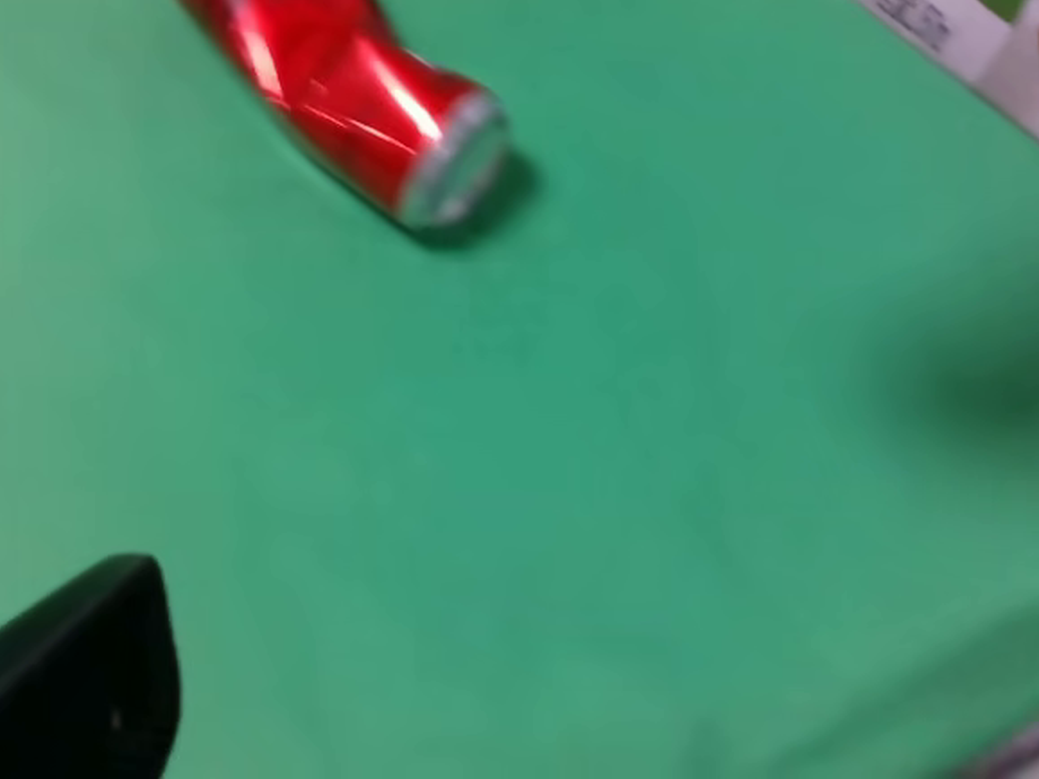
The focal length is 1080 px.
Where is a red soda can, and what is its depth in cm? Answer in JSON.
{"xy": [325, 61], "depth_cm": 35.3}
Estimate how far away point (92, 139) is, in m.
0.374
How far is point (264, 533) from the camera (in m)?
0.330
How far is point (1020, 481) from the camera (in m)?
0.389
